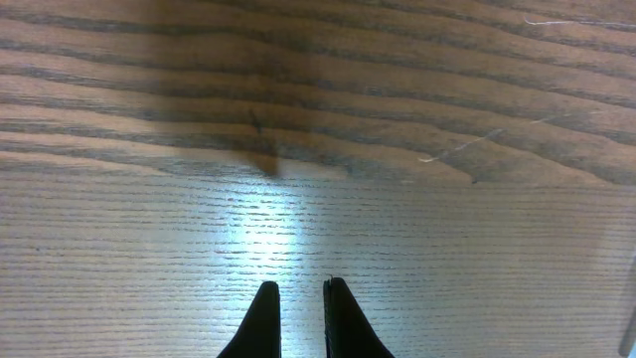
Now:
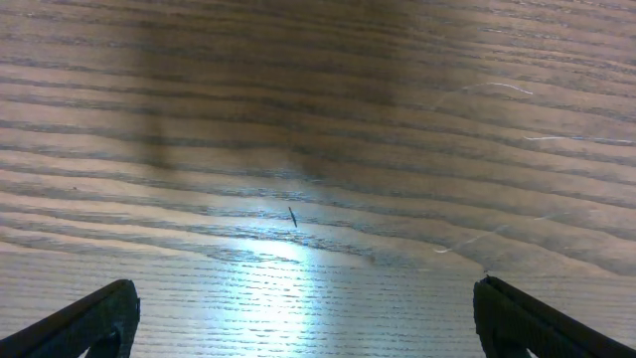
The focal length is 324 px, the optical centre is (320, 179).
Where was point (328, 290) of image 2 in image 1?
[301, 207]
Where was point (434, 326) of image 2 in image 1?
[418, 243]
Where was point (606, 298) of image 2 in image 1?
[598, 209]
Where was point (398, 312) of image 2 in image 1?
[379, 229]
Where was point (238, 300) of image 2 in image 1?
[200, 220]
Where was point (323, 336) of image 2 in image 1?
[298, 257]
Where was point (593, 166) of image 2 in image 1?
[602, 58]
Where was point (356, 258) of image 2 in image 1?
[330, 169]
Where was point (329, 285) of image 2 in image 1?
[302, 201]
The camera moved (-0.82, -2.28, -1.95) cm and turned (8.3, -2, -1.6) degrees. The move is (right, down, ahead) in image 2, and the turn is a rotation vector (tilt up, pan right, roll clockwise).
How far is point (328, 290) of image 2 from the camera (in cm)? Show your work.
Match in image 1: (301, 207)
Lens distortion: small
Corrected for the turn = (301, 207) rotated by (-8.3, 2, 1.6) degrees = (311, 255)
Disparity in y = 255 - 290 = -35 px
Pixels from centre = 255 - 179 = 76 px
Depth = (focal length * move down - pixels from centre * move ahead) / disparity = (324 * (-2.28) - 76 * (-1.95)) / (-35) = (-738.72 - (-148.2)) / (-35) = -590.52 / (-35) = 16.9 cm
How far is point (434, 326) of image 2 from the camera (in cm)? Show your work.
Match in image 1: (418, 243)
Lens distortion: small
Corrected for the turn = (418, 243) rotated by (-8.3, 2, 1.6) degrees = (432, 298)
Disparity in y = 298 - 326 = -28 px
Pixels from centre = 298 - 179 = 119 px
Depth = (focal length * move down - pixels from centre * move ahead) / disparity = (324 * (-2.28) - 119 * (-1.95)) / (-28) = (-738.72 - (-232.05)) / (-28) = -506.67 / (-28) = 18.1 cm
